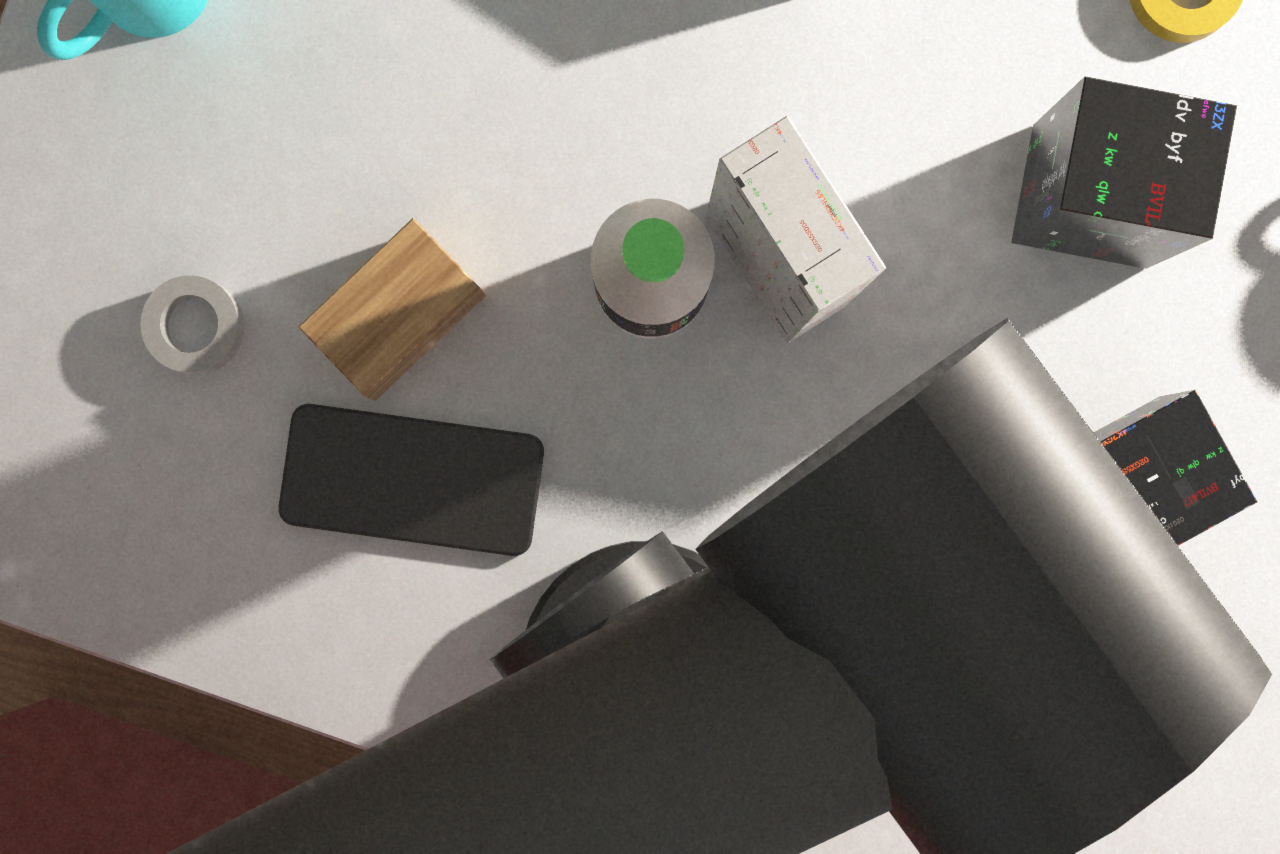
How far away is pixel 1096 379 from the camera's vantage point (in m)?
1.116

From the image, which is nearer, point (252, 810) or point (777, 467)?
point (252, 810)

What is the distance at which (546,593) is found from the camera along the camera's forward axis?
1079mm

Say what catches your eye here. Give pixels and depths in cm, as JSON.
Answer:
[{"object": "box", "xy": [789, 230], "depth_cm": 92.2}]

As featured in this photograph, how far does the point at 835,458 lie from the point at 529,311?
65.4cm

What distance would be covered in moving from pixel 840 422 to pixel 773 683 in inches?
24.54

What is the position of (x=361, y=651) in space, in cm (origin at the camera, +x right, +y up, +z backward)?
(-15.5, -12.5, -111.0)

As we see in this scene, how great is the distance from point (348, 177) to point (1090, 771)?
73.5 centimetres

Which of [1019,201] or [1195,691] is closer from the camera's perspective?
[1195,691]

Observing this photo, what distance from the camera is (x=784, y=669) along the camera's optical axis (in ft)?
1.641

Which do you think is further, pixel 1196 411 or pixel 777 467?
pixel 777 467

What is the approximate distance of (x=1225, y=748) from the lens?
1109 mm

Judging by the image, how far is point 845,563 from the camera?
48.2cm

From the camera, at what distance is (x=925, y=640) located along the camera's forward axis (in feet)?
1.572

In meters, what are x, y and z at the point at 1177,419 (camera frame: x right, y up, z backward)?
(0.281, 0.004, -1.041)

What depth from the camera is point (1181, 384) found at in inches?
43.93

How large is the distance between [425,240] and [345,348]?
72mm

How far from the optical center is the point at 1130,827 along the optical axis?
1107 millimetres
